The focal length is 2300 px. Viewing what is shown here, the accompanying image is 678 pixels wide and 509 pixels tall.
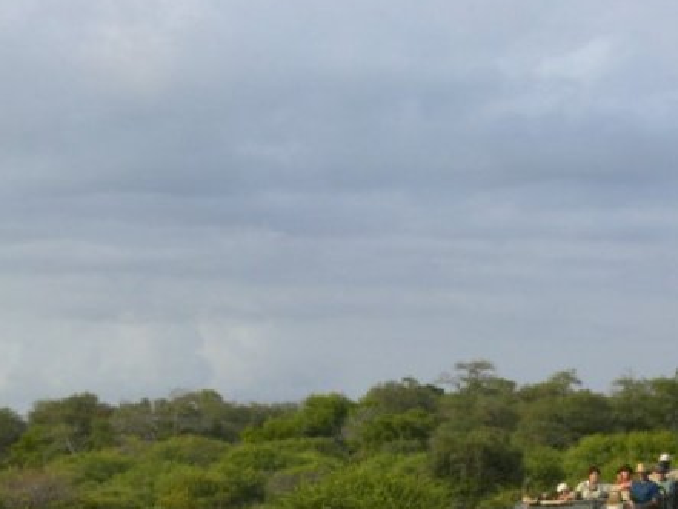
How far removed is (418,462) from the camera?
244 ft

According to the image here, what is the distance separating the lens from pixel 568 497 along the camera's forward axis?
1302 inches

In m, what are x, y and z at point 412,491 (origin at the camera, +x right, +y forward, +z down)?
(1.73, 54.33, 5.57)

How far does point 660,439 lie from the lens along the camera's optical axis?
250 feet

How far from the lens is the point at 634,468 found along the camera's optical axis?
114ft

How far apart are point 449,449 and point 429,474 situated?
3.28m

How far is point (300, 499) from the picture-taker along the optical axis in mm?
54851

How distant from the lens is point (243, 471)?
76.2 m

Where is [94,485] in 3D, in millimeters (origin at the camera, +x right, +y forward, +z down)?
(-8320, 78213, 7852)

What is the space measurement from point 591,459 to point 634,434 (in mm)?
5488

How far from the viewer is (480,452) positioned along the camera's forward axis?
74.1 meters

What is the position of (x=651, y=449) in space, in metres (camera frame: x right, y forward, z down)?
(9.90, 73.65, 6.20)

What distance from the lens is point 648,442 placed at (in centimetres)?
7578

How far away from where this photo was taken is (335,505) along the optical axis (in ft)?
178

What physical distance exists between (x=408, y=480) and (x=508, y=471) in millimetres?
19878
